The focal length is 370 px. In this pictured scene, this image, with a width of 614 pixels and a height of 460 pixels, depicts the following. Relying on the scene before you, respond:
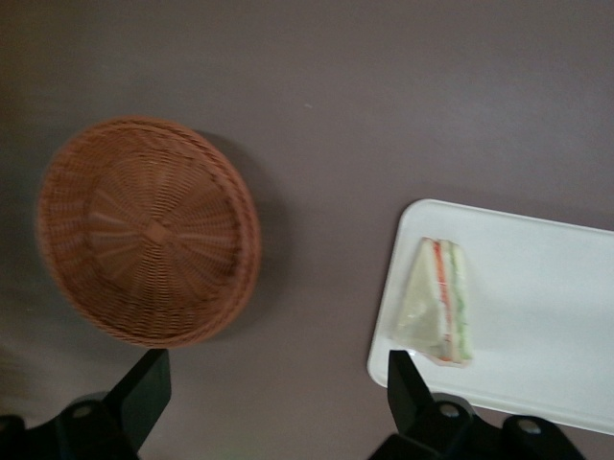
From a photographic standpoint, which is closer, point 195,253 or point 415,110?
point 415,110

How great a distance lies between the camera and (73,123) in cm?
49.0

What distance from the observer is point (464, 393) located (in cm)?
50.7

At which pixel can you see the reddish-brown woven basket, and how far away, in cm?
(149, 231), 50.0 cm

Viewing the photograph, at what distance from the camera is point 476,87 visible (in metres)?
0.43

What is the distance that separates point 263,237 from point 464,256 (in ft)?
0.85

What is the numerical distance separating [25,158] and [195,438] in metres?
0.48

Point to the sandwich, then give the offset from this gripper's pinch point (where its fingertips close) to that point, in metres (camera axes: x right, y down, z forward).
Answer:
[437, 303], offset (0.179, 0.036, 0.318)

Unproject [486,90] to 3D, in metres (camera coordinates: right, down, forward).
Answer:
(0.204, -0.166, 0.425)

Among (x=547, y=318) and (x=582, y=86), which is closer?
(x=582, y=86)

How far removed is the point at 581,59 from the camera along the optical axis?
408 millimetres

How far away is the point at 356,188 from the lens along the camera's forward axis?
46.6 cm

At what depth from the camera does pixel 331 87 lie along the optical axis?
1.457 ft

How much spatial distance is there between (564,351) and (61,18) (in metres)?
0.77

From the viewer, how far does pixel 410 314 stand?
19.31 inches

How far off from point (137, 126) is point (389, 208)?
1.034ft

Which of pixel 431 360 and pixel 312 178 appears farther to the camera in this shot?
pixel 431 360

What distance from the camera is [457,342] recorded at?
0.48m

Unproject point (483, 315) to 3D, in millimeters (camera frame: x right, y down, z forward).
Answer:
(225, 105, 481)

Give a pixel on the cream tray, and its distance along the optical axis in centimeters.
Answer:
(546,326), 47.5 centimeters
